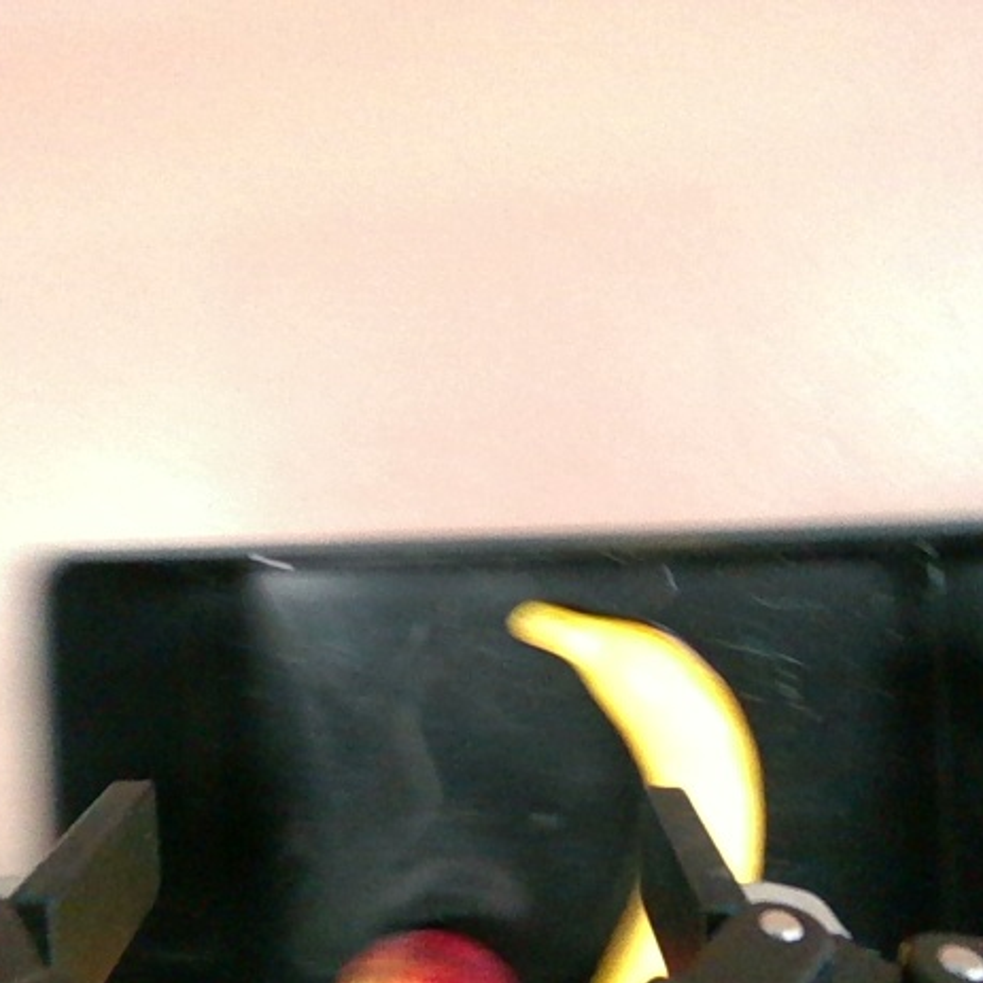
Q1. Where is the banana at (x=676, y=744) left-right relative to the gripper fingers, and how far (inches)? Round it. Just the number. Use signs: + is right.
A1. +4

Q2. Does the TCP fall short of the banana at (x=676, y=744) after 11 inches along its heading? (Y/N)
A2. N

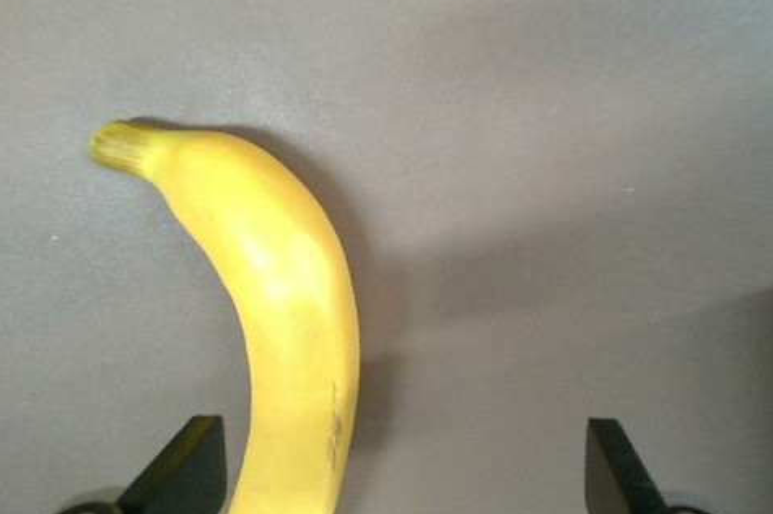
Q3. Does the TCP fall short of the smooth waxy-looking banana at (x=283, y=339) after 2 inches along its heading? (Y/N)
A3. N

